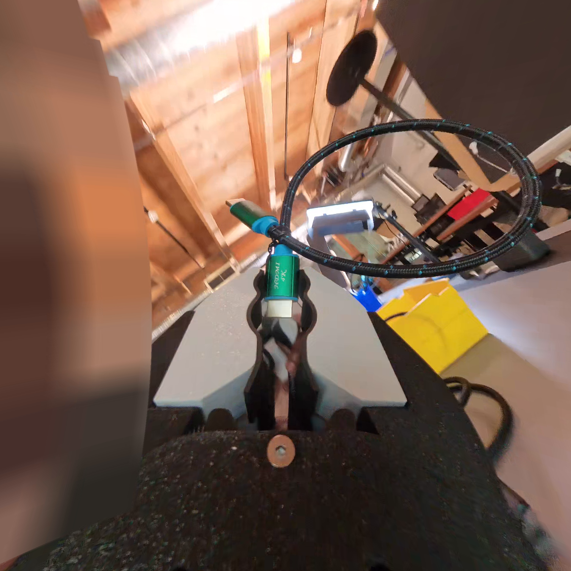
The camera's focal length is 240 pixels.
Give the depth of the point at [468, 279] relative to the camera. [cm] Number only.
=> 63.6
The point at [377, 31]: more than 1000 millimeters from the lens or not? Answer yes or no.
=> Yes.
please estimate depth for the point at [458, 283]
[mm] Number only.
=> 667
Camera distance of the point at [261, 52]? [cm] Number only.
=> 226.3
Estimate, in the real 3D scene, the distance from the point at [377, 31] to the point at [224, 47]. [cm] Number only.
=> 181.9
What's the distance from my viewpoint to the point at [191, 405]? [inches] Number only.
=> 2.5
